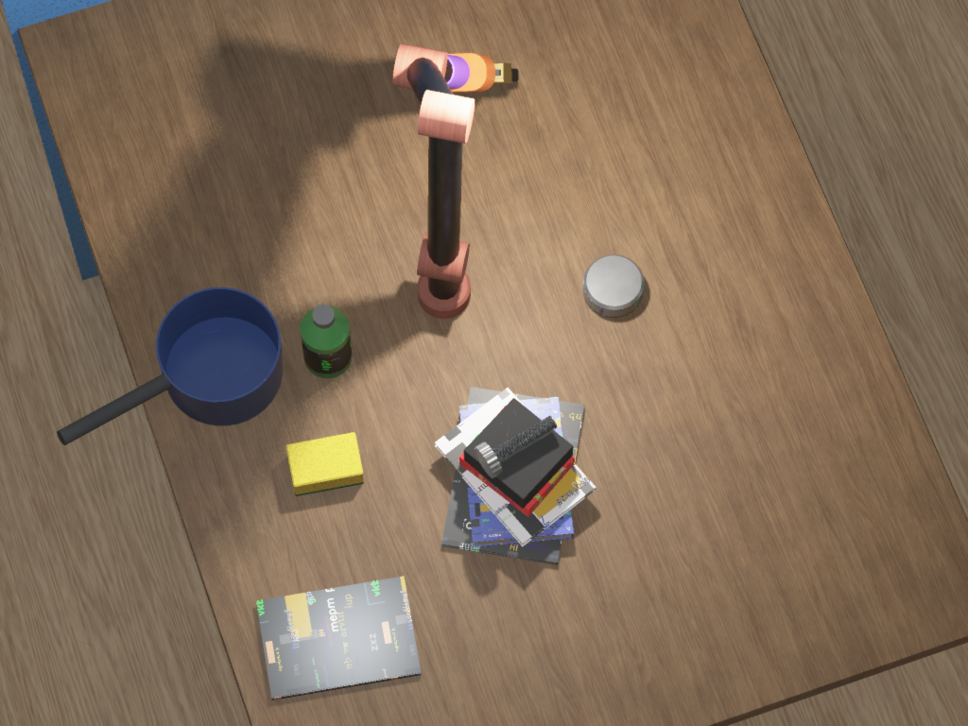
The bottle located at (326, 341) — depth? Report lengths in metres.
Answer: The bottle located at (326, 341) appears at a camera distance of 4.14 m.
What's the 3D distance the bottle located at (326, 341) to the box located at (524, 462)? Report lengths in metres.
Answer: Between the bottle located at (326, 341) and the box located at (524, 462), the distance is 0.32 m.
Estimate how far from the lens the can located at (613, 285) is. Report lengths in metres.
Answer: The distance between the lens and the can located at (613, 285) is 4.25 m.
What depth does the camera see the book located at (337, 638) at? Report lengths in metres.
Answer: The picture puts the book located at (337, 638) at a depth of 4.08 m.
